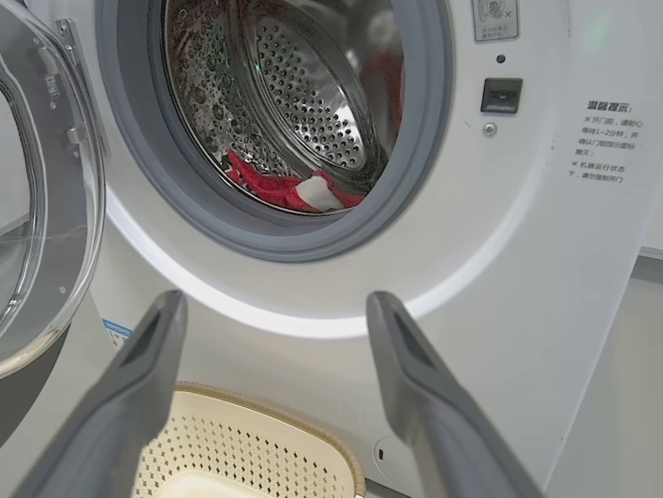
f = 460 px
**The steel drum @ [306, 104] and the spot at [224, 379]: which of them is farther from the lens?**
The steel drum @ [306, 104]

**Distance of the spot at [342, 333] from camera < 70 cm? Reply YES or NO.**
YES

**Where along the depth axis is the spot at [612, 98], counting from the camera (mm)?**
Around 269 mm

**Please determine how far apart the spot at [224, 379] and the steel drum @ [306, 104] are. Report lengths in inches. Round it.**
Around 18 in

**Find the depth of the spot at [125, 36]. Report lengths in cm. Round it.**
Around 41 cm

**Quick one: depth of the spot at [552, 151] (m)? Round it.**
Around 0.29 m

